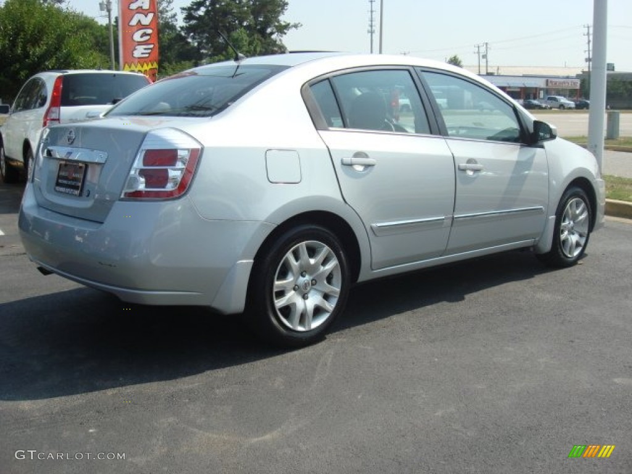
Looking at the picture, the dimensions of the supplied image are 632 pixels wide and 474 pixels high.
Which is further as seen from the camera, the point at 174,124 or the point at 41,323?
the point at 41,323

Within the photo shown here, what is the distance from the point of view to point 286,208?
3947 mm

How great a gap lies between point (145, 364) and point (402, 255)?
174 centimetres

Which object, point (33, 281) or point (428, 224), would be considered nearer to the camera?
point (428, 224)

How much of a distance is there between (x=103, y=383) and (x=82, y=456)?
2.43 ft

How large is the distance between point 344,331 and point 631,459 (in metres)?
1.95

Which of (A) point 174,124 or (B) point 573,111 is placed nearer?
(A) point 174,124

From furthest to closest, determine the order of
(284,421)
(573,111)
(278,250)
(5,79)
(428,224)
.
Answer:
(573,111), (5,79), (428,224), (278,250), (284,421)

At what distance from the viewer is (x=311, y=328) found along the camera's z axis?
13.9ft

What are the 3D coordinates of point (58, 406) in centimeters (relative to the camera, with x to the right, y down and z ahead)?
(-121, 79, 345)

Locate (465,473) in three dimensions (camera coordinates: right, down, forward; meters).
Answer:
(0.59, 0.93, 2.89)

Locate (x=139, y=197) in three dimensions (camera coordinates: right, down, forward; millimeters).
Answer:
(-879, -195, 3660)

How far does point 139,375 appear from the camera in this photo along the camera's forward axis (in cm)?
383

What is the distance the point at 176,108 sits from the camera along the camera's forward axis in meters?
4.36

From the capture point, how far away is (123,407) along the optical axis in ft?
11.3

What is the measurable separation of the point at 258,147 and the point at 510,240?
2.45 metres

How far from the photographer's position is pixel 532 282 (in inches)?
228

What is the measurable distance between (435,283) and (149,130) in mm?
2795

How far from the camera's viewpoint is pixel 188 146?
368 centimetres

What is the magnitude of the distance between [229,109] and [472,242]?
6.86ft

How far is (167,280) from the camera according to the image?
12.1 feet

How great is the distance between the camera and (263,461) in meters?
2.97

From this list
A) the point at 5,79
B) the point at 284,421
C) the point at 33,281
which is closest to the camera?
the point at 284,421
